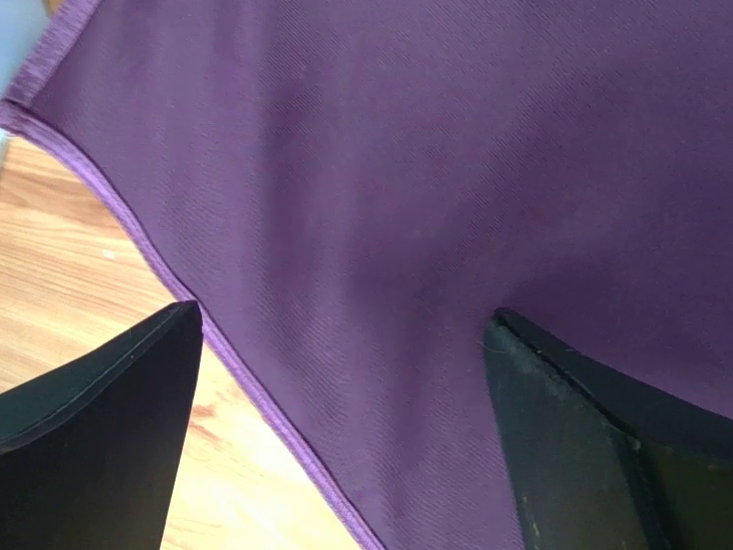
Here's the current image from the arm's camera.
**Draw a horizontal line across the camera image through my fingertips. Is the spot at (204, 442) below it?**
yes

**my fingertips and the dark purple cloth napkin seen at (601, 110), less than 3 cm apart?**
no

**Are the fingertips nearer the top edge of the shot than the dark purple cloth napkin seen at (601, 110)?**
no

